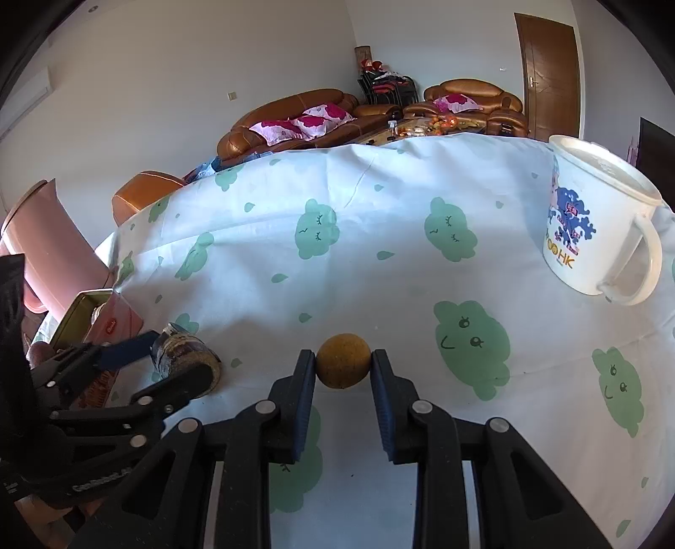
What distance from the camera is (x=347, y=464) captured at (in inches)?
4.05

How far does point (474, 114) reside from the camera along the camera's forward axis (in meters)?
2.110

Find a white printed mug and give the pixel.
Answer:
(599, 228)

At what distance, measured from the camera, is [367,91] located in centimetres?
302.0

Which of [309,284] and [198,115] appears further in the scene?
[198,115]

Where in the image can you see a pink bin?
(46,253)

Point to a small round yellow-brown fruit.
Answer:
(343, 367)

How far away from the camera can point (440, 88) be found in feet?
8.138

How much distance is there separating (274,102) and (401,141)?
286.5 cm

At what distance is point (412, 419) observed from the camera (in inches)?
2.80

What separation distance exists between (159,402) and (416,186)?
248mm

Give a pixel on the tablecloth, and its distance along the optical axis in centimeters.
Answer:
[379, 236], 21.8 centimeters

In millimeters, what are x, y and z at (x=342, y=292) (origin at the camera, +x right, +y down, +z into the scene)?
(1, 1, 182)

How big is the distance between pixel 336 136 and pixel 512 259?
239.1 cm

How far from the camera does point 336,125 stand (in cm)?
229.2

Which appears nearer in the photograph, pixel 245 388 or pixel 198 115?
pixel 245 388

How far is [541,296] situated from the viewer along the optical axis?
141 millimetres

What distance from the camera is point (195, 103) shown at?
1.732 meters

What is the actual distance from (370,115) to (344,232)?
3.102 meters

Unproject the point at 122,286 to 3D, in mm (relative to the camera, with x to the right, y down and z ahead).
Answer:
(-314, -6, 275)

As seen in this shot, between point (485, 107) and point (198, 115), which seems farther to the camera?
point (485, 107)
